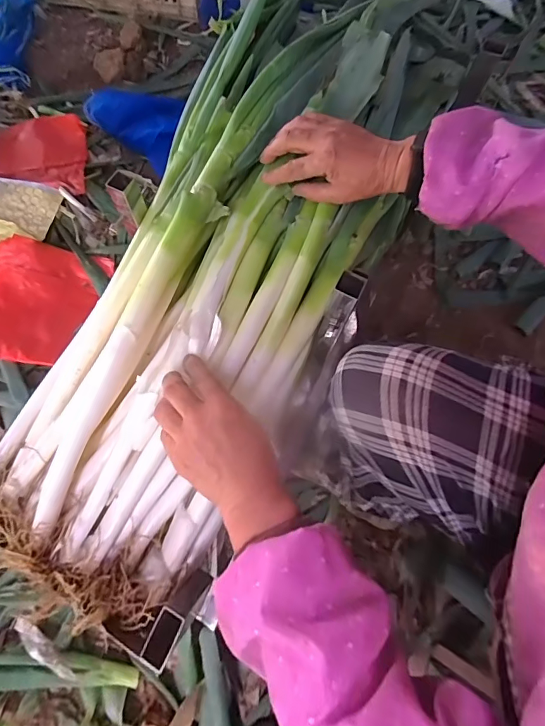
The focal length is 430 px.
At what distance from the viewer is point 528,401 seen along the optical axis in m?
0.367

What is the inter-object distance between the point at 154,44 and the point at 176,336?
1073 mm

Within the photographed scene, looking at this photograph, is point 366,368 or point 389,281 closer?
point 366,368

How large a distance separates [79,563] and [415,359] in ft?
1.151

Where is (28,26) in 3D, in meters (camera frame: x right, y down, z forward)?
(-0.699, -0.964, 0.992)

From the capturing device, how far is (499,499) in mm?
370

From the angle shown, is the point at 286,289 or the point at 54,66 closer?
the point at 286,289

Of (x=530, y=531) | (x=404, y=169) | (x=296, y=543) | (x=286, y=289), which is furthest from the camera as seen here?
(x=286, y=289)

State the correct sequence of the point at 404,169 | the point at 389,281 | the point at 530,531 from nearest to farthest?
the point at 530,531 → the point at 404,169 → the point at 389,281

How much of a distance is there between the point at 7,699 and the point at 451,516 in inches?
26.87

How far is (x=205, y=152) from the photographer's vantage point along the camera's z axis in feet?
1.468

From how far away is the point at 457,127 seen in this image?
1.205ft

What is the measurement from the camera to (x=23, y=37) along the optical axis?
38.28 inches

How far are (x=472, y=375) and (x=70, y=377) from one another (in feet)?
1.290

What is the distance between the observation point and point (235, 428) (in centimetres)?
38.6

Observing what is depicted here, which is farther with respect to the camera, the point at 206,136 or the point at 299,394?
the point at 299,394

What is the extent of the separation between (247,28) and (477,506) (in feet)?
1.829

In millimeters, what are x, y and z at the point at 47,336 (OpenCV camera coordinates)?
(-428, -61, 782)

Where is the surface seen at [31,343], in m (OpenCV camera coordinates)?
(-0.446, -0.047, 0.764)

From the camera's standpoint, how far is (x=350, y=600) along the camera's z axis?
339 millimetres

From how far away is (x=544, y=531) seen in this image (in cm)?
26.9

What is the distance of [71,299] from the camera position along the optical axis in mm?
829

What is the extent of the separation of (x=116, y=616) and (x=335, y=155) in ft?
1.542
